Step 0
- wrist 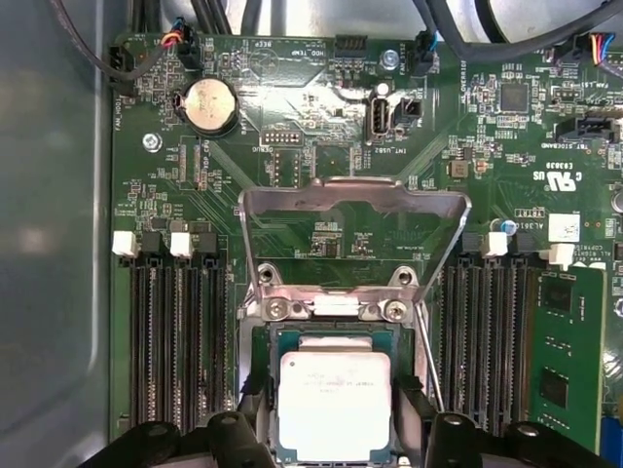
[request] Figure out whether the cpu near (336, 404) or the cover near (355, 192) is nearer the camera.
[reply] the cover
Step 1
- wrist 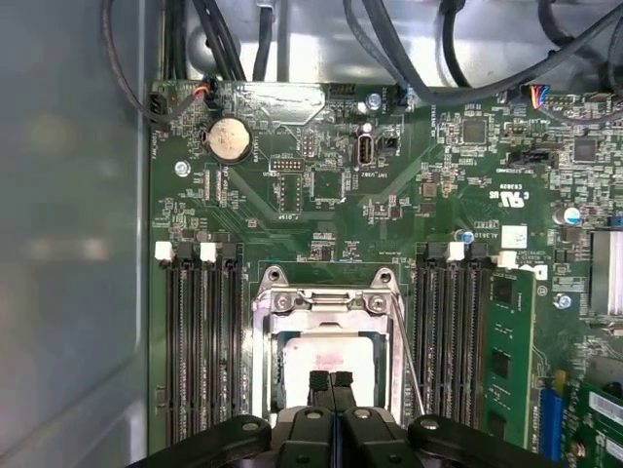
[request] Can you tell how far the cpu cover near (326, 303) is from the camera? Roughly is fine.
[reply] 19 cm
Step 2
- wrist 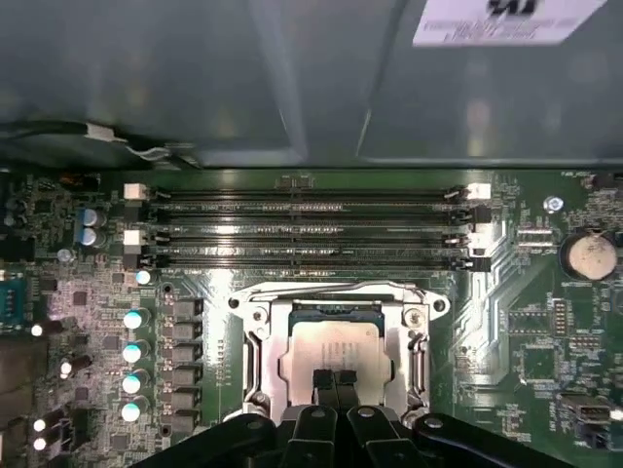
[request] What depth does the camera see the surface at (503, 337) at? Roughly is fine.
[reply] 17 cm
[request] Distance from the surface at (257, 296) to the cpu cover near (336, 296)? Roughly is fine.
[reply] 4 cm
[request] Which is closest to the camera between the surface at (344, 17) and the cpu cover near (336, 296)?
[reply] the surface at (344, 17)
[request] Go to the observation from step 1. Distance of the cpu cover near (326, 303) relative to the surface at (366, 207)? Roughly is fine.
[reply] 5 cm
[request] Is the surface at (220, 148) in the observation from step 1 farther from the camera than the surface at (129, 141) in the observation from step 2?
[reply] yep
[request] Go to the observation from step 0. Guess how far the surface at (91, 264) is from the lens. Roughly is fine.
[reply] 14 cm
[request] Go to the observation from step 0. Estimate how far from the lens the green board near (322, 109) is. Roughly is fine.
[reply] 16 cm
